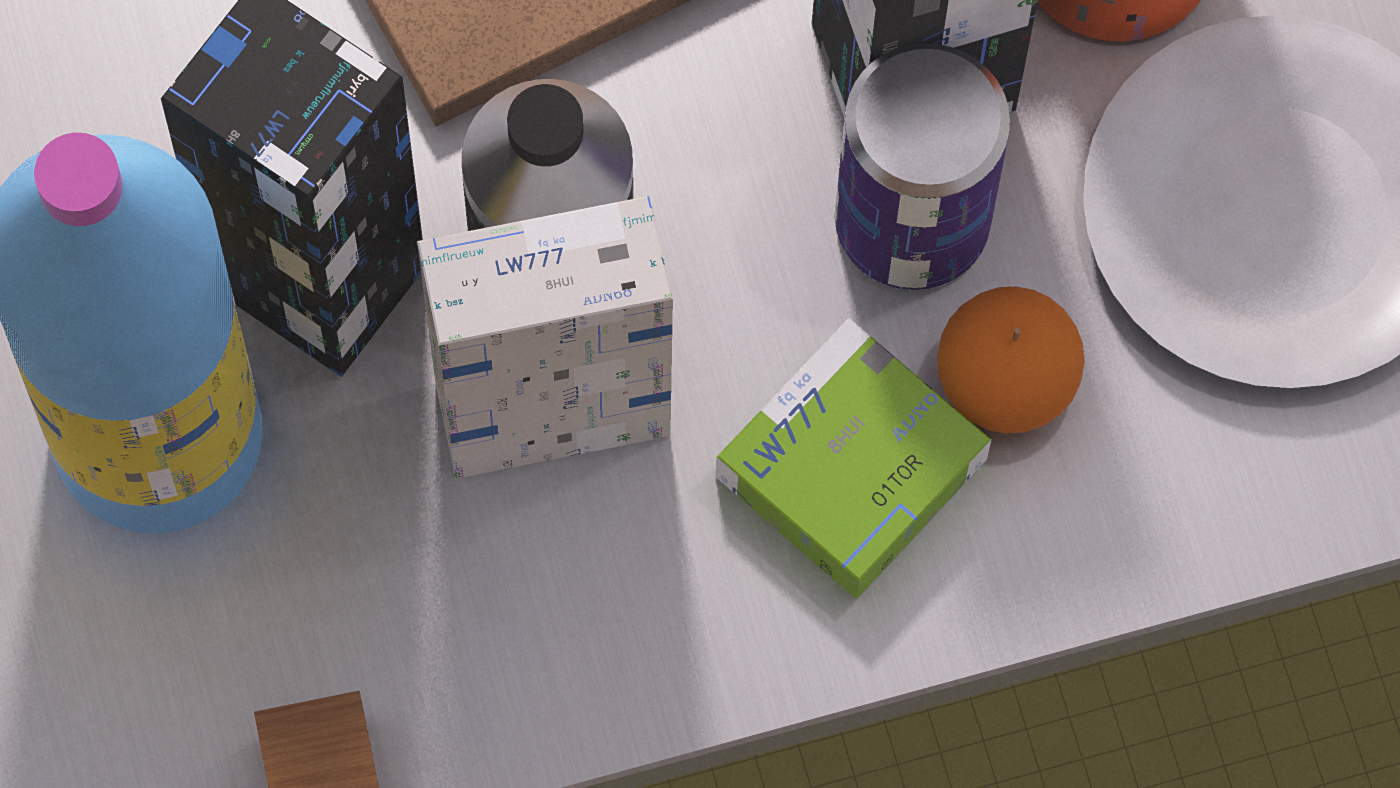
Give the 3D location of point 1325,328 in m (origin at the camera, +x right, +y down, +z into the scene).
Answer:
(0.261, -0.027, 2.090)

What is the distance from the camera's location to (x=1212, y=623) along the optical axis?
6.812 ft

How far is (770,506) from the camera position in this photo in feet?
6.71

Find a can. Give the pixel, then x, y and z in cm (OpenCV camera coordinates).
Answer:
(920, 165), at (8.8, -9.1, 198.9)

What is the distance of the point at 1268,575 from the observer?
2.07m

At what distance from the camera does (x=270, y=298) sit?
204.8 cm

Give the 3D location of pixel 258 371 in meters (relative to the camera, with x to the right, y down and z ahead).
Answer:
(-0.184, -0.009, 2.088)

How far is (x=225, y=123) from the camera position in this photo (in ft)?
6.19

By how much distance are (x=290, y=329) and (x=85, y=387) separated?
0.20 m

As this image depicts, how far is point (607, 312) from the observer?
75.25 inches

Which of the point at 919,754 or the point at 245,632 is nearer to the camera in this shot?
the point at 245,632

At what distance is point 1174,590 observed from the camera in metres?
2.06

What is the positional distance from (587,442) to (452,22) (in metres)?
0.19

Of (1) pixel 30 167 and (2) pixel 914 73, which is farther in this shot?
(2) pixel 914 73

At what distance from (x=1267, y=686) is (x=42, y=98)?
106.0 cm

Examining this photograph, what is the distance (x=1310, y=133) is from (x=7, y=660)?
59.0 centimetres

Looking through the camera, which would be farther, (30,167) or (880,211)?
(880,211)

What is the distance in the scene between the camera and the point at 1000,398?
2.04 metres
